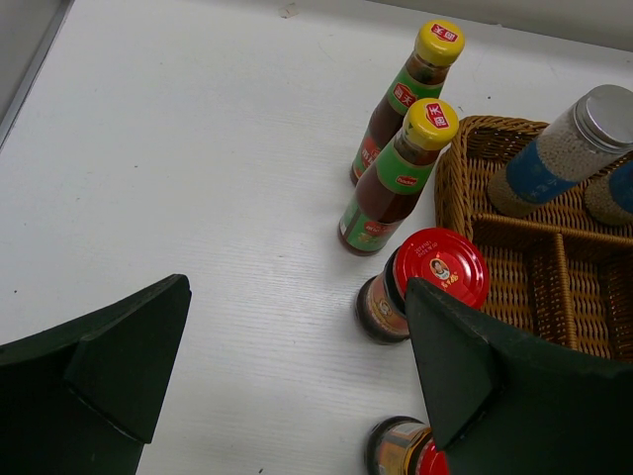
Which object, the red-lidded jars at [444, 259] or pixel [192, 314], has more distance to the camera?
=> Pixel [192, 314] is deeper.
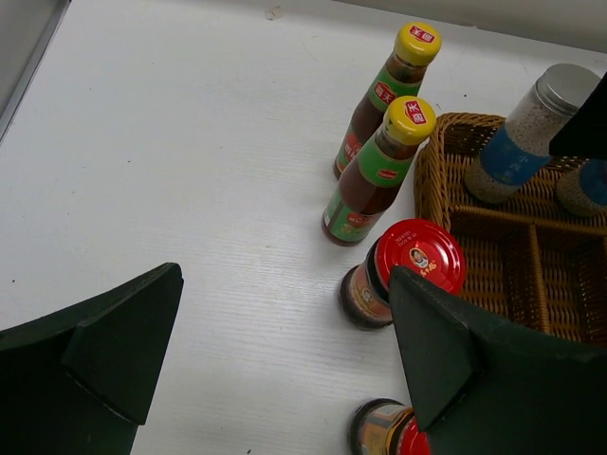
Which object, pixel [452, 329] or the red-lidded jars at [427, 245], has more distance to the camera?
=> The red-lidded jars at [427, 245] is deeper.
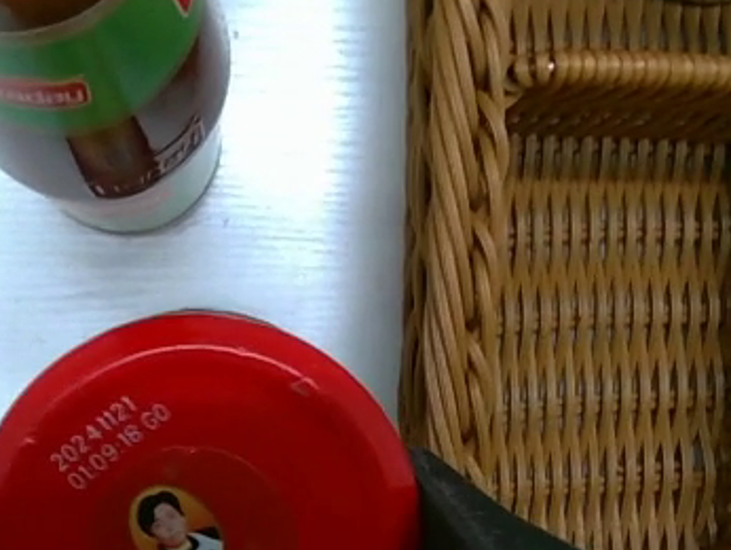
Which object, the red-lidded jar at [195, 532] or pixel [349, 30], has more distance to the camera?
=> Pixel [349, 30] is deeper.
